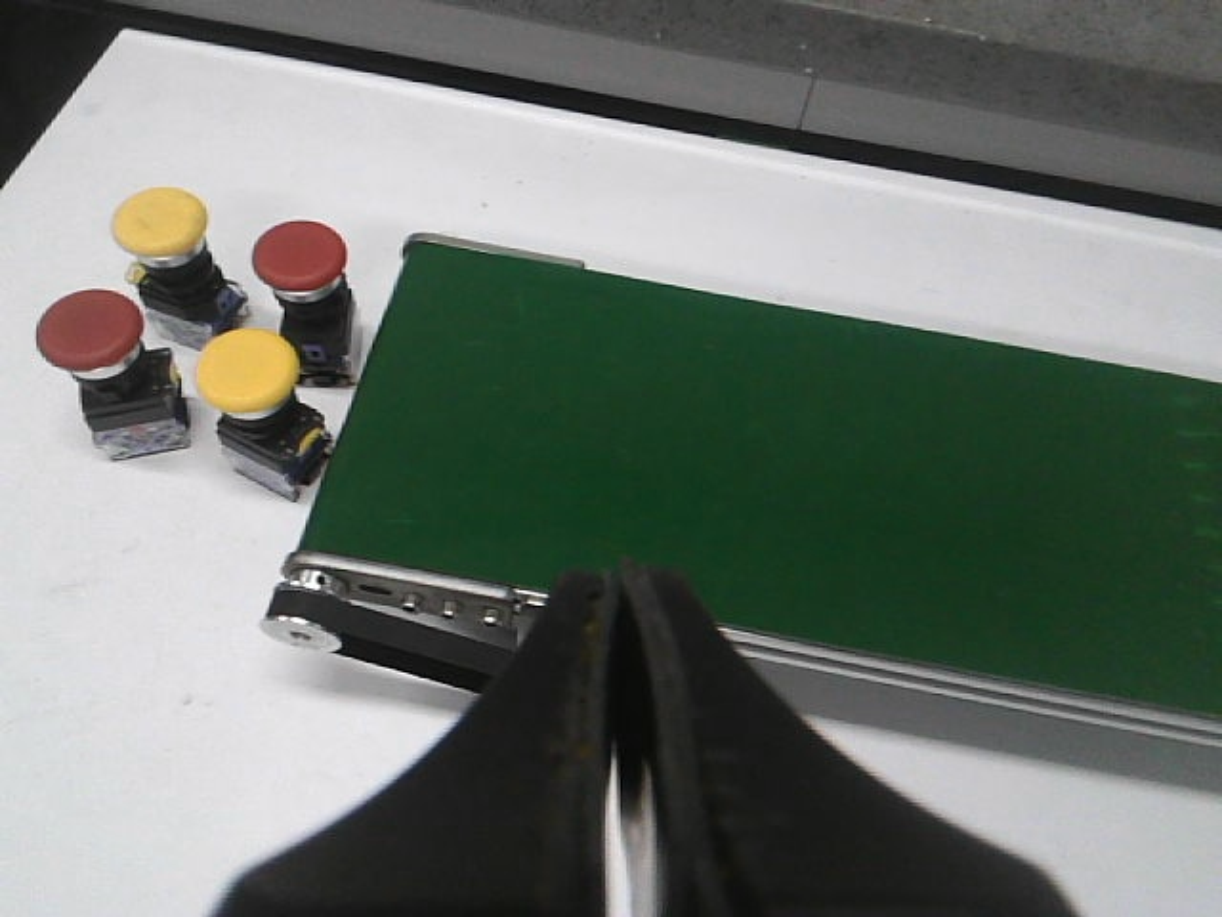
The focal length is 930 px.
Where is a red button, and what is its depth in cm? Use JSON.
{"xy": [302, 253], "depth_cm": 38.8}
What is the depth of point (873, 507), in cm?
35.5
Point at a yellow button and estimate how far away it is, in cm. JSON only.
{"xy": [249, 367], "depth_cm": 35.6}
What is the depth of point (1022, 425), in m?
0.380
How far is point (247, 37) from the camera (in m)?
0.572
